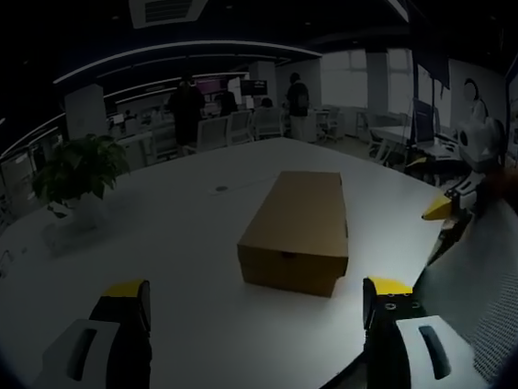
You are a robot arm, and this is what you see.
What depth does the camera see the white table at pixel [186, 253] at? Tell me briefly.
Looks like 37.9 centimetres.

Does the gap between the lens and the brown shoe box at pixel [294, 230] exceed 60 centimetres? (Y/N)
N

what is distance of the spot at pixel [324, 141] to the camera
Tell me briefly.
Estimated at 450.2 centimetres.

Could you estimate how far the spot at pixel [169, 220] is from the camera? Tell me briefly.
That's 49.8 centimetres.

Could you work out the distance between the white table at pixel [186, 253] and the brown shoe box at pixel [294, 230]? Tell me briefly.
roughly 23.9 centimetres

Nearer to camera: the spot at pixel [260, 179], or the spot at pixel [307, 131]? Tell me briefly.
The spot at pixel [260, 179] is the nearer one.

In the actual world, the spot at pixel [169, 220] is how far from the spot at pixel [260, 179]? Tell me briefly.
Straight line: 34.8 centimetres.

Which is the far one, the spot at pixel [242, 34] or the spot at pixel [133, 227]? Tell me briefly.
The spot at pixel [242, 34] is deeper.

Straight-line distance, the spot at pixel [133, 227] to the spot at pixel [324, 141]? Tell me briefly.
They're about 471.3 centimetres apart.

